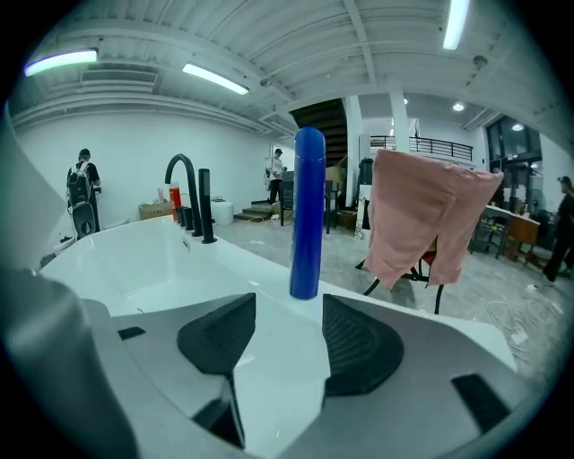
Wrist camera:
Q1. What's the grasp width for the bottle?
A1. 1 inch.

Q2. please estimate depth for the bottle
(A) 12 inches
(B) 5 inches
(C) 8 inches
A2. (B)

